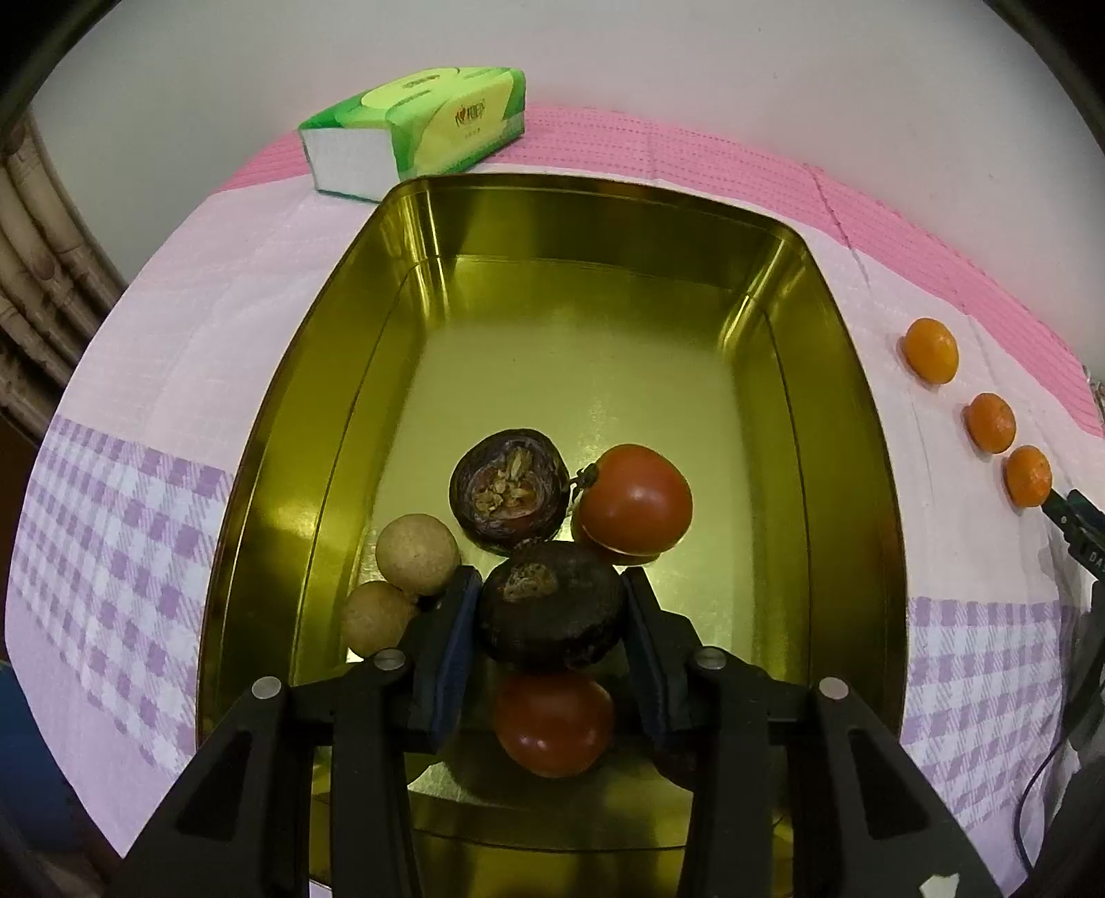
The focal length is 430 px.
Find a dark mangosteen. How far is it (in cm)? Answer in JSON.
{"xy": [548, 604], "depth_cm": 10.0}
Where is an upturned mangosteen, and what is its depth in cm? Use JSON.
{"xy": [510, 489], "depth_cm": 11.8}
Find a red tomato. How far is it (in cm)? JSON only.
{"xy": [554, 722], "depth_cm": 8.8}
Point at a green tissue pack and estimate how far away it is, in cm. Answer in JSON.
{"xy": [421, 123], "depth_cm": 16.9}
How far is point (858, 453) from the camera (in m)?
0.109
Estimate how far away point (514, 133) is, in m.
0.244
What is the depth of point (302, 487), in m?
0.116
